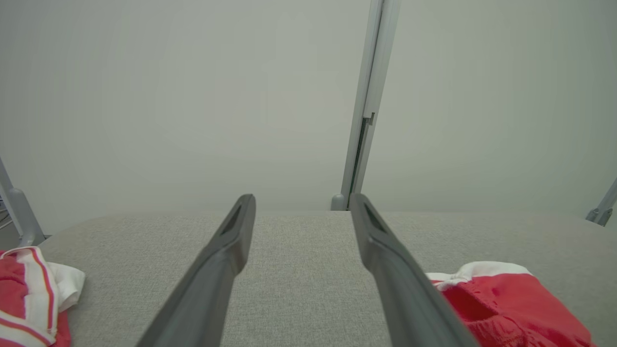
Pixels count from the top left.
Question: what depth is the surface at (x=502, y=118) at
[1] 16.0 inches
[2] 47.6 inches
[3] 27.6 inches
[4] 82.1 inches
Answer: [3]

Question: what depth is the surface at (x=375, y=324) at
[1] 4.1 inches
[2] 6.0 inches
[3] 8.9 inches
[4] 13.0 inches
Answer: [3]

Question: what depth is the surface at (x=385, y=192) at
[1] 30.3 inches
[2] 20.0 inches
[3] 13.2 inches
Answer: [1]

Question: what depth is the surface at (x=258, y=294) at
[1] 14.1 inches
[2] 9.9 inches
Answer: [2]

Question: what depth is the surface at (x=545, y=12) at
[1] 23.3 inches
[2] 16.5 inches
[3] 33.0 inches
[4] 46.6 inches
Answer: [1]

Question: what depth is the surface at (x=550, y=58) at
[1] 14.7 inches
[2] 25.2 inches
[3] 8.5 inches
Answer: [2]

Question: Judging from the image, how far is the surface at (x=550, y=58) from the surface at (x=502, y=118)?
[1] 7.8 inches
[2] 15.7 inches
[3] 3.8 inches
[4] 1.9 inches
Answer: [1]

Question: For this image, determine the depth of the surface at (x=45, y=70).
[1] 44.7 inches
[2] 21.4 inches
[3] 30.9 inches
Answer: [2]

